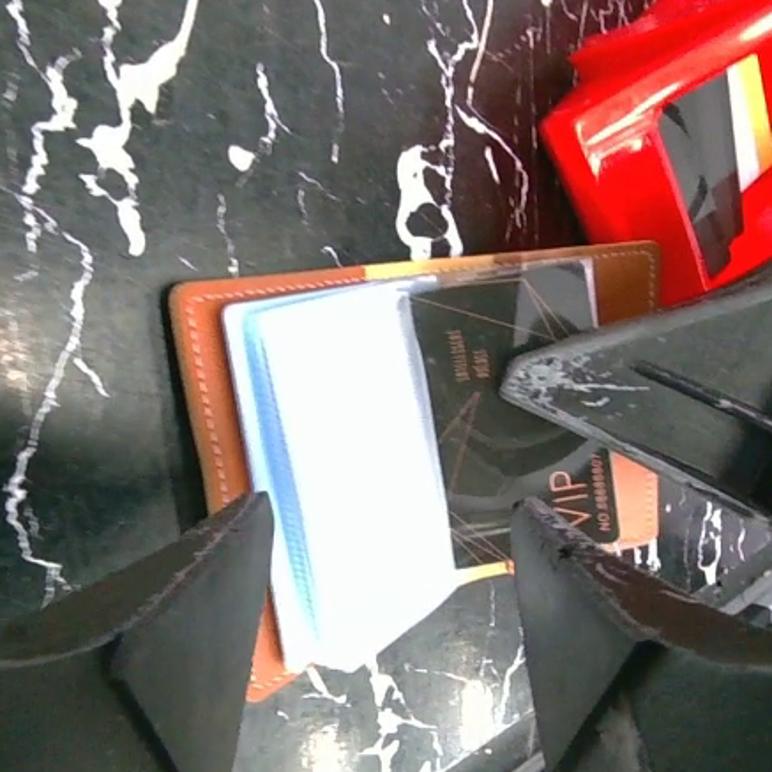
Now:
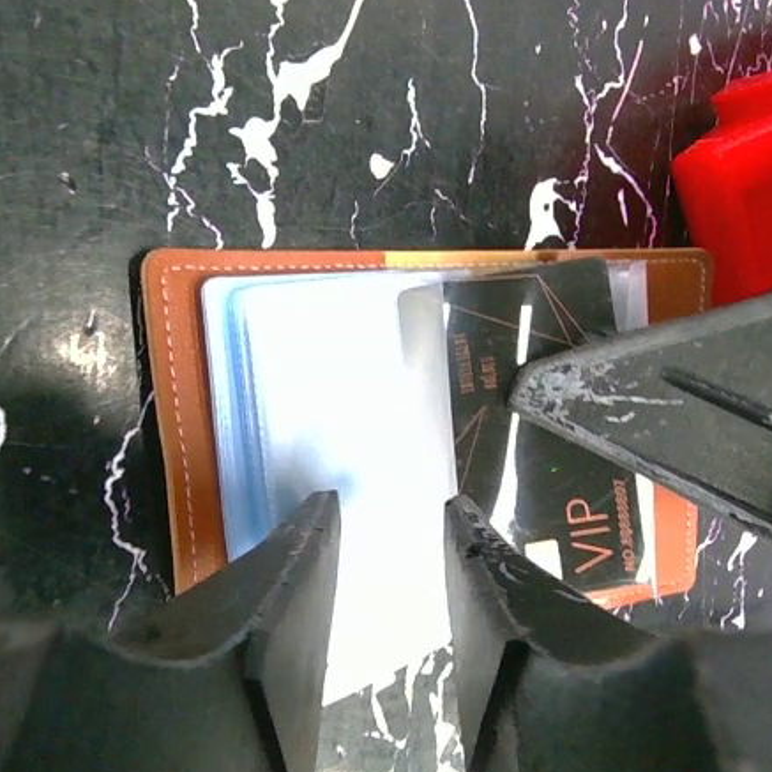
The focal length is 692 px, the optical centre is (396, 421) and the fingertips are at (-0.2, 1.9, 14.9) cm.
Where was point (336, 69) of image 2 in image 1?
[182, 67]
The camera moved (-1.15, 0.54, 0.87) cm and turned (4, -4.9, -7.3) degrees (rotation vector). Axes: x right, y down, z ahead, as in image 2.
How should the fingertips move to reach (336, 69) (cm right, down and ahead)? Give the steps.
Same point in image 1: (182, 67)
Lens distortion: small
Without the rotation = (182, 67) rotated by (-4, 4.9, 7.3) degrees = (292, 113)
Disparity in x = 292 - 336 = -44 px
Pixels from centre = 292 - 396 = -104 px
Depth = (focal length × move right - pixels from centre × move ahead) / disparity = (692 × (-1.15) - (-104) × 0.87) / (-44) = (-795.8 - (-90.48)) / (-44) = -705.32 / (-44) = 16.0 cm
Right of the camera = (x - centre x) × depth / focal length = (336 - 396) × 16.0 / 692 = -1.4 cm
Down from the camera = (y - centre y) × depth / focal length = (69 - 421) × 16.0 / 692 = -8.1 cm
Offset = (right, down, depth) - fingertips = (-1.4, -8.1, 16.0) - (-0.2, 1.9, 14.9) = (-1.2, -10.0, 1.1) cm
Between the fingers? no
